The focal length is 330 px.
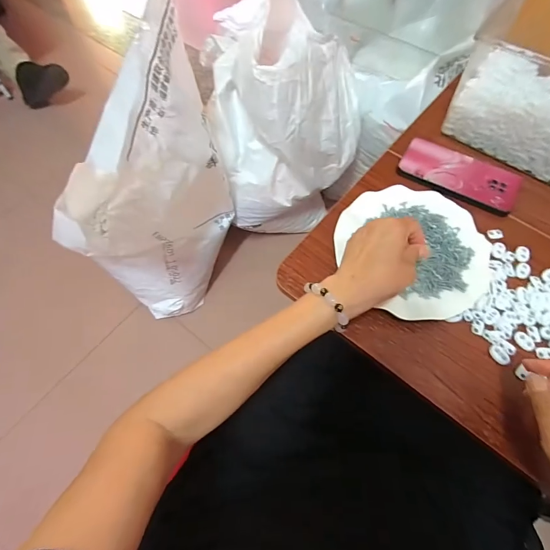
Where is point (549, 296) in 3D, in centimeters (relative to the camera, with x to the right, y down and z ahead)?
(33.0, 2.6, 39.5)

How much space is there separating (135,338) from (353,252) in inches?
45.15

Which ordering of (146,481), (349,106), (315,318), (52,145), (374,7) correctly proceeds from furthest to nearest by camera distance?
(52,145)
(374,7)
(349,106)
(315,318)
(146,481)

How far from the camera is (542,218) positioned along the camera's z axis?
0.456 meters

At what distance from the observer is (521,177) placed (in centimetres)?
46.4

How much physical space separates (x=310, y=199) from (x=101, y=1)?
79.75 inches

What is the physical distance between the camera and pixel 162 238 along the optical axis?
2.487 ft

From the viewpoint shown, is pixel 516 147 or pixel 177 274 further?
pixel 177 274

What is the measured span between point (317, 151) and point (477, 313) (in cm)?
49.0

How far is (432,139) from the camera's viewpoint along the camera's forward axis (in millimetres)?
511

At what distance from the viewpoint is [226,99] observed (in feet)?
2.398

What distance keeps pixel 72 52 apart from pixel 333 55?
1.295 metres

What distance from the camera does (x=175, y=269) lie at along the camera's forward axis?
816 mm

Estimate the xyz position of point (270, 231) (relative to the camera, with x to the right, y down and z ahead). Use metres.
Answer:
(-0.013, -0.130, 0.987)

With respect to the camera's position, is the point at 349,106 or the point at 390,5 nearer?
the point at 349,106

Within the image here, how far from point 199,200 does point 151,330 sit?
0.739 m

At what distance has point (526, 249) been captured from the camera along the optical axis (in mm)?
424

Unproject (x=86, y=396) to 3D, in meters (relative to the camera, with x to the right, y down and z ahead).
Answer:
(-0.668, 0.431, 1.164)

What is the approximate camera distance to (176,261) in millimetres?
804

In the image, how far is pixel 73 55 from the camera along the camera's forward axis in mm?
1383

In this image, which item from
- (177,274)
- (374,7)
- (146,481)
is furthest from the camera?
(374,7)

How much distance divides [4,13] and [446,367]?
230.3cm

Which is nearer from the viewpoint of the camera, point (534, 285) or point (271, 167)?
point (534, 285)
